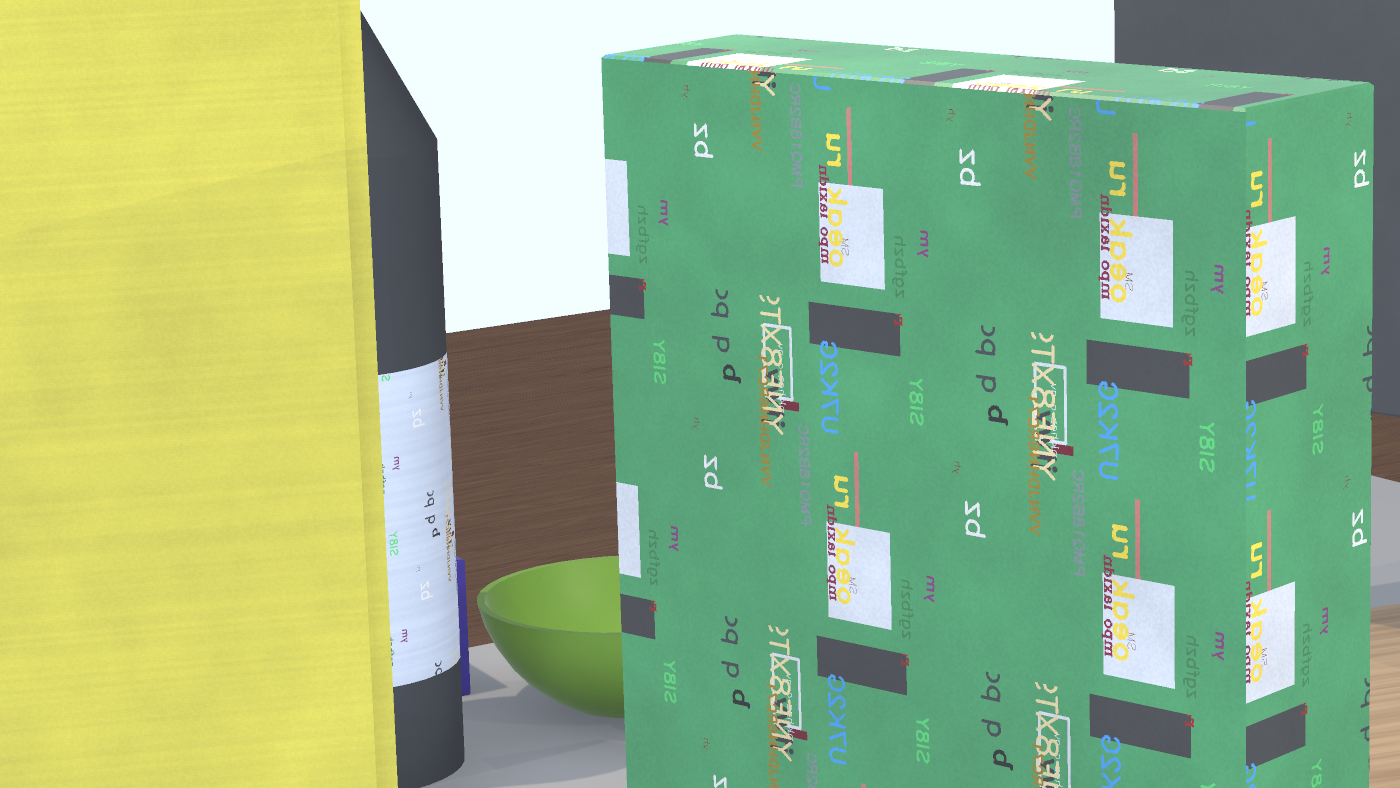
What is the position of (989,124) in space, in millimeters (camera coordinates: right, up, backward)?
(66, 61, -868)

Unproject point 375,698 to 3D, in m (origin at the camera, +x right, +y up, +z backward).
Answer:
(-0.088, -0.083, -1.043)

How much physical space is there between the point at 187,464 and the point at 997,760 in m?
0.25

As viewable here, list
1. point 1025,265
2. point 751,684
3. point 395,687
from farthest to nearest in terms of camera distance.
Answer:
point 395,687
point 751,684
point 1025,265

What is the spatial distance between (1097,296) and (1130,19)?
68.1 cm

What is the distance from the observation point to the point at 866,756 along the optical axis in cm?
92.8

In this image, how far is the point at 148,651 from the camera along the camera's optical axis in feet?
3.36

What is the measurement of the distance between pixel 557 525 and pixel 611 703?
3.51 metres

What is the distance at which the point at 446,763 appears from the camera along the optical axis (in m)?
1.41

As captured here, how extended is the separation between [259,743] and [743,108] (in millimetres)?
239

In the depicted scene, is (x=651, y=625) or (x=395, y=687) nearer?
(x=651, y=625)

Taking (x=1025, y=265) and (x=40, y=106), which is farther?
(x=40, y=106)

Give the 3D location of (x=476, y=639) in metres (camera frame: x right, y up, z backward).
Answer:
(-0.259, -0.284, -4.432)

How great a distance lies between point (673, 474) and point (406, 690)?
450 mm

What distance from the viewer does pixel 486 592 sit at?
4.894 feet

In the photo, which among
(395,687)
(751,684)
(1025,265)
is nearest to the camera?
(1025,265)

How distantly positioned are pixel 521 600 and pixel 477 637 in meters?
2.94

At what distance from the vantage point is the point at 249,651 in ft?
3.38

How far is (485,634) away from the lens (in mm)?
4452

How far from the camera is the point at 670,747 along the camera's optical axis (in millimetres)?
974

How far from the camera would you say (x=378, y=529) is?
103.4 cm

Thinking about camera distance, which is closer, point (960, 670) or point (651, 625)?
point (960, 670)

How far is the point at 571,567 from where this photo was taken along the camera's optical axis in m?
1.53
